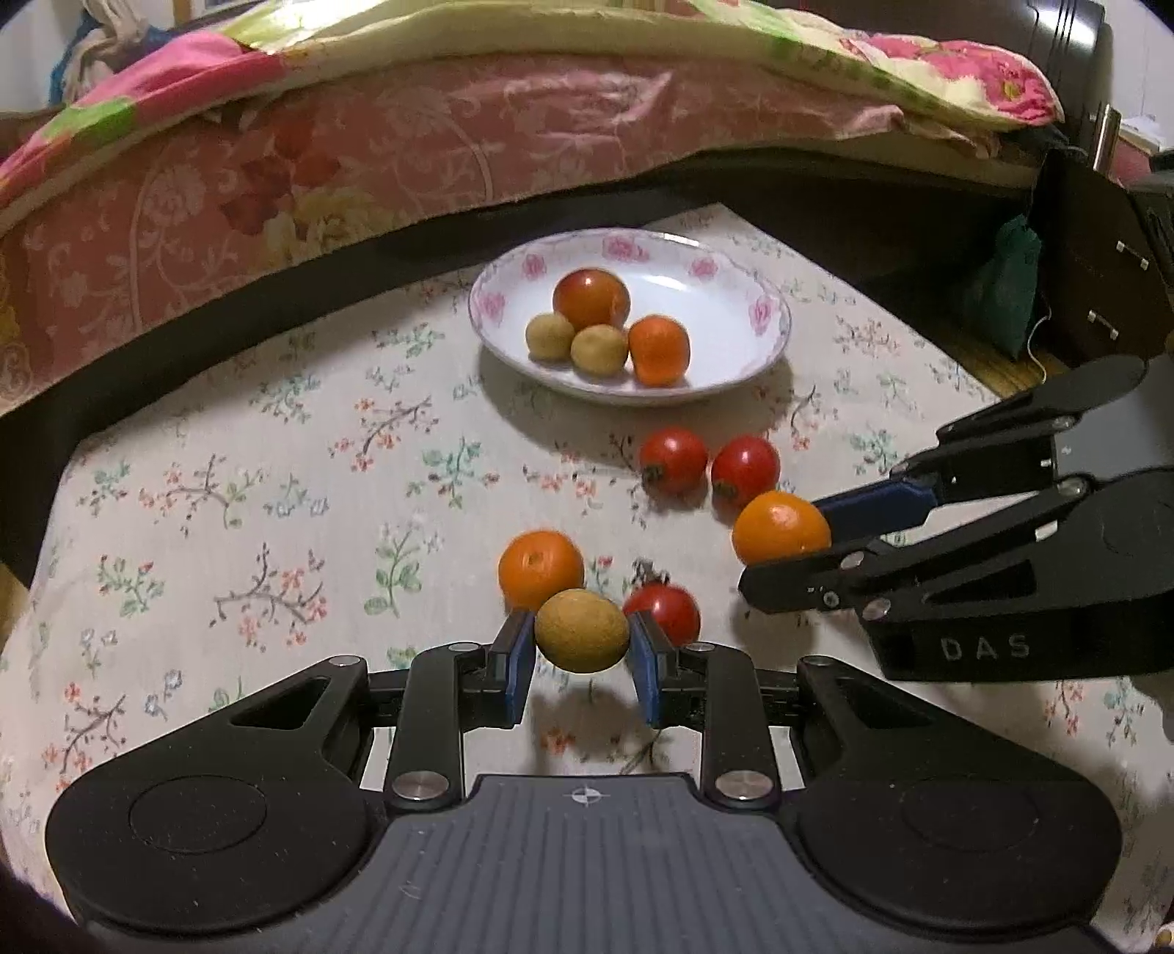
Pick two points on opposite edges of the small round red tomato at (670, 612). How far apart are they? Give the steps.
Actual span ≈ 2.6 cm
Opposite edges: (637, 590), (699, 631)
Apparent span = √((699 − 637)² + (631 − 590)²) = 74 px
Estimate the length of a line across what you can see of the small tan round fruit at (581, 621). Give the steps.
Actual span ≈ 2.3 cm
Opposite edges: (581, 589), (581, 673)
Apparent span = 673 − 589 = 84 px
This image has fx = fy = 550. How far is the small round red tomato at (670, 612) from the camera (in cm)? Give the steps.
Depth = focal length × actual span ÷ apparent span = 550 × 2.6 ÷ 74 = 19.3 cm
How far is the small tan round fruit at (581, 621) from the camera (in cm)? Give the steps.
Depth = focal length × actual span ÷ apparent span = 550 × 2.3 ÷ 84 = 15.1 cm
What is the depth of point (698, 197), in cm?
42.4
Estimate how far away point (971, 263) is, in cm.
84.8
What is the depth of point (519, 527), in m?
0.230
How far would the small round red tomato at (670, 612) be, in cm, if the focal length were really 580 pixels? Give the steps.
Depth = focal length × actual span ÷ apparent span = 580 × 2.6 ÷ 74 = 20.4 cm
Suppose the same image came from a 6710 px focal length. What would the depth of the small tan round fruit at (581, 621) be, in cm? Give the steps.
Depth = focal length × actual span ÷ apparent span = 6710 × 2.3 ÷ 84 = 183.7 cm
